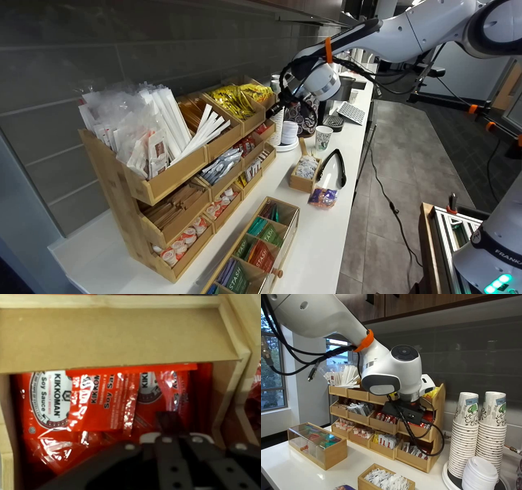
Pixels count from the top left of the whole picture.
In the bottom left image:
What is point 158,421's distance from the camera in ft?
0.50

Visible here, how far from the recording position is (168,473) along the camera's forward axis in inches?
3.72

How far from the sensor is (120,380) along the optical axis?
0.560ft

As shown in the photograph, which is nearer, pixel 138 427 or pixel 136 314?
pixel 136 314

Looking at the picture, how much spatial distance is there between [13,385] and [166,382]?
103 millimetres

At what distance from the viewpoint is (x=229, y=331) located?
0.17 meters

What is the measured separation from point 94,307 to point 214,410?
11.6 centimetres

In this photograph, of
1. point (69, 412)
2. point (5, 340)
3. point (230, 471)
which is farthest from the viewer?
point (69, 412)

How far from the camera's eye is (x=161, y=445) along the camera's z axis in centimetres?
12.2

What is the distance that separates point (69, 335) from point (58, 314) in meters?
0.01

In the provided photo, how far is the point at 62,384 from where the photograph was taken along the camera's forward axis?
16.9cm

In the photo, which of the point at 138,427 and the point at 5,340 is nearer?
the point at 5,340

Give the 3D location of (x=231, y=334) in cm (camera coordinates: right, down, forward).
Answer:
(6.3, -3.6, 17.1)

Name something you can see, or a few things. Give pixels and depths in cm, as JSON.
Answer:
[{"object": "wooden bin", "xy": [108, 337], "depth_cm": 14.5}]

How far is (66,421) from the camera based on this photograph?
0.589ft

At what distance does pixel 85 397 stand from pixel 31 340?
2.11 inches

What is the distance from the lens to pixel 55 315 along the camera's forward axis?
141 millimetres

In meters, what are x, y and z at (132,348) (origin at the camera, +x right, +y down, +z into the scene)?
(0.001, -0.024, 0.147)
